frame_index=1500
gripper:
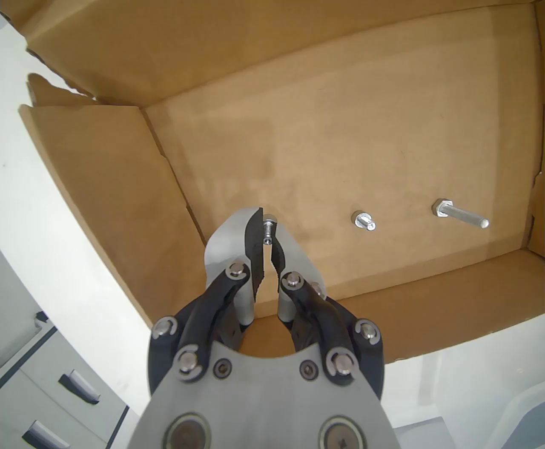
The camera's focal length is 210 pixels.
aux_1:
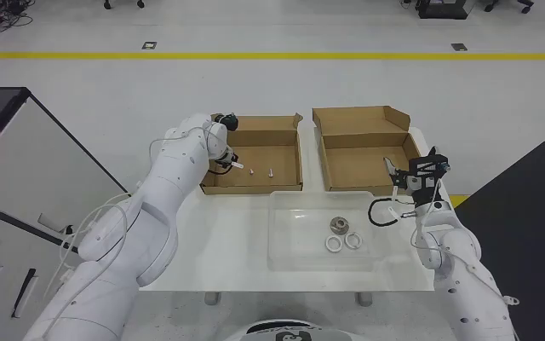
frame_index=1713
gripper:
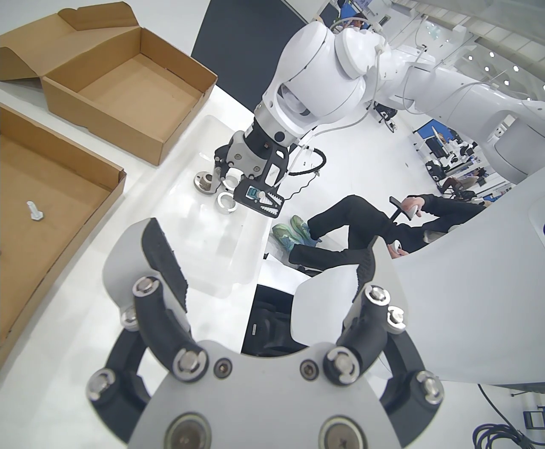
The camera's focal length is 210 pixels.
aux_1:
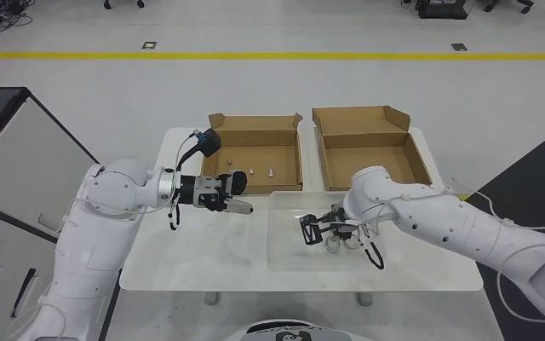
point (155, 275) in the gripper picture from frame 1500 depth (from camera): 126 mm
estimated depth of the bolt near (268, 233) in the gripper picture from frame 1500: 134 mm
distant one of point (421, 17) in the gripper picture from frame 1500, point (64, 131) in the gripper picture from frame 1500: point (421, 17) in the gripper picture from frame 1500
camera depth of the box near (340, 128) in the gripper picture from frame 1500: 140 mm
